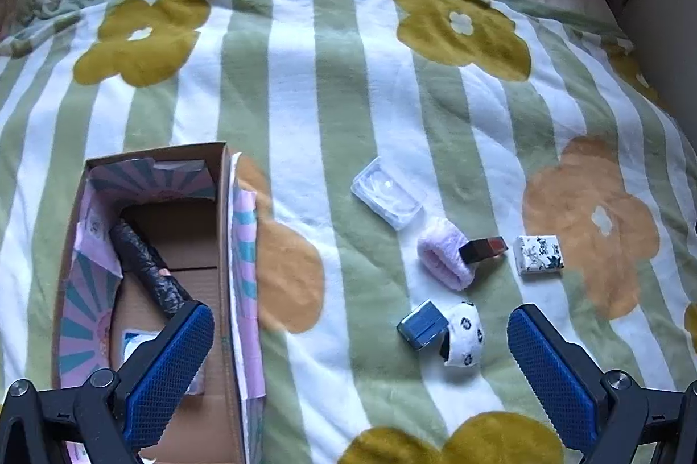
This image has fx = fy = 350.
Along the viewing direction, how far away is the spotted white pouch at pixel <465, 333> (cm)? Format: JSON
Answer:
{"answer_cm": 32.3}
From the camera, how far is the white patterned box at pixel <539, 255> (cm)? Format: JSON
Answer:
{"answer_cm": 38.7}
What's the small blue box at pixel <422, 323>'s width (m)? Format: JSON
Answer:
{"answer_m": 0.042}
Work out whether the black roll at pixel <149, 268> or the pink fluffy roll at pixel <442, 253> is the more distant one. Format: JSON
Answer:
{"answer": "pink fluffy roll"}
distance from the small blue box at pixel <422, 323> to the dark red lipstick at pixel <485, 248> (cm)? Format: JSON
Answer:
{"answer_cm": 11.0}
